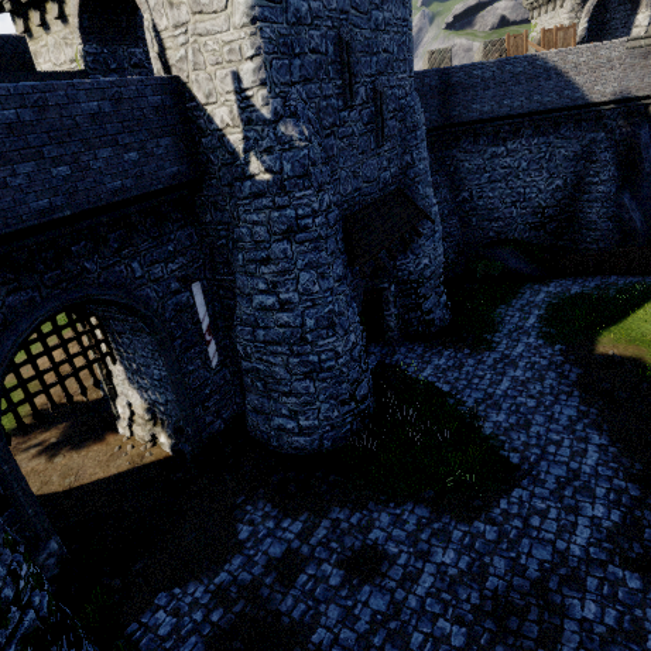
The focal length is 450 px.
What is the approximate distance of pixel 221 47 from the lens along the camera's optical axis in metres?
10.8

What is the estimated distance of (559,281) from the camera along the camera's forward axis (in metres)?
24.1

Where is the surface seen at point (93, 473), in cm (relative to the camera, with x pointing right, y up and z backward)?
(-797, -509, -1491)

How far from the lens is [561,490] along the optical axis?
1207 cm

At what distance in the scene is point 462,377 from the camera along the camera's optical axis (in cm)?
1718

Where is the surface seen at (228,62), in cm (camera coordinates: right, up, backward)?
(-240, 637, -1092)

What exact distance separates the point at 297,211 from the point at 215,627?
10.0 meters

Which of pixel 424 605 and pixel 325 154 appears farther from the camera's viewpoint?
pixel 325 154

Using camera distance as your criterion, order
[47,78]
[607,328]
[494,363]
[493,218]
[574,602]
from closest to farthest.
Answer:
[574,602] → [47,78] → [494,363] → [607,328] → [493,218]

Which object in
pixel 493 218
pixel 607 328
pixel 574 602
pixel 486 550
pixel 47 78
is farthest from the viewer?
pixel 493 218

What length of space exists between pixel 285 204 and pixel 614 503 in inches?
438

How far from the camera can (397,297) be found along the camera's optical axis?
1916cm

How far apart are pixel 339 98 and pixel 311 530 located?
40.0 ft

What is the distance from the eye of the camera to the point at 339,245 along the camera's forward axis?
13.3m

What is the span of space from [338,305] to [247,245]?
10.1 ft

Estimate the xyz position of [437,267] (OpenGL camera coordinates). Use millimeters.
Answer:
(4886, 2568, -20525)

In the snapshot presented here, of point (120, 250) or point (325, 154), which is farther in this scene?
point (325, 154)

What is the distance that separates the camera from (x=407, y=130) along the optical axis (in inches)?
704

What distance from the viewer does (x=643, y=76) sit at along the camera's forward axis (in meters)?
23.1

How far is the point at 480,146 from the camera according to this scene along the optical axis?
2479 centimetres

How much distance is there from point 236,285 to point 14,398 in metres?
14.5

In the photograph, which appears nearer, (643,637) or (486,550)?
(643,637)

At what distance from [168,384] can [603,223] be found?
23815 mm
